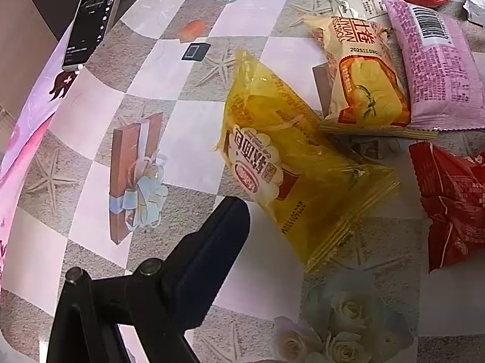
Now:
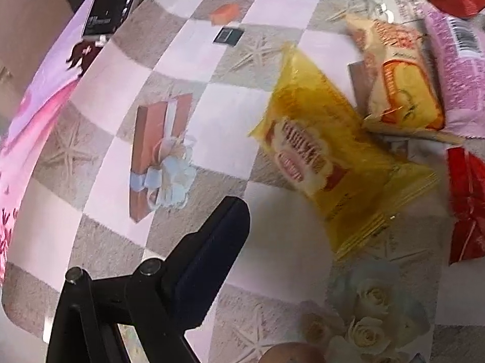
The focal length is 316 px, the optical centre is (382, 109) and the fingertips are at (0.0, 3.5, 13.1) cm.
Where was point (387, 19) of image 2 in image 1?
[351, 16]
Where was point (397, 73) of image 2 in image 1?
[354, 69]
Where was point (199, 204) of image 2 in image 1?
[172, 221]
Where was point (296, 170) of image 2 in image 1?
[250, 181]
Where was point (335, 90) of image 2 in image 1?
[292, 94]
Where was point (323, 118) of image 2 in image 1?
[276, 123]
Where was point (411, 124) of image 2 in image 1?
[374, 121]
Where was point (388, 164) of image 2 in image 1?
[344, 167]
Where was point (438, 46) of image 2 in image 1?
[402, 37]
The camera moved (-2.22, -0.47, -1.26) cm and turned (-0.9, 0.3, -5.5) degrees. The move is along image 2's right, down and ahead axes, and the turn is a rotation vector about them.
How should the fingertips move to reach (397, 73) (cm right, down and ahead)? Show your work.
Same point in image 1: (354, 69)
Lens distortion: small
Without the rotation = (354, 69) rotated by (0.9, -0.3, 5.5) degrees = (356, 61)
Parallax in x = 356 - 397 = -41 px
Pixels from centre = 356 - 382 = -26 px
Depth = (focal length · move right - pixels from centre · move ahead) / parallax = (316 · (-2.22) - (-26) · (-1.26)) / (-41) = (-701.52 - 32.76) / (-41) = -734.28 / (-41) = 17.9 cm
Right of the camera = (x - centre x) · depth / focal length = (397 - 382) · 17.9 / 316 = 0.8 cm
Down from the camera = (y - centre y) · depth / focal length = (73 - 109) · 17.9 / 316 = -2.0 cm
Offset = (right, down, depth) - fingertips = (0.8, -2.0, 17.9) - (0.0, 3.5, 13.1) = (0.8, -5.5, 4.8) cm
Between the fingers? no
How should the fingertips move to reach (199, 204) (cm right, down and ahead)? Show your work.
Same point in image 1: (172, 221)
Lens distortion: too large to triangulate
Depth by eye ≈ 16.7 cm
Right of the camera ≈ -11.4 cm
Down from the camera ≈ 5.9 cm
Offset = (right, down, depth) - fingertips = (-11.4, 5.9, 16.7) - (0.0, 3.5, 13.1) = (-11.4, 2.4, 3.6) cm
Between the fingers? no
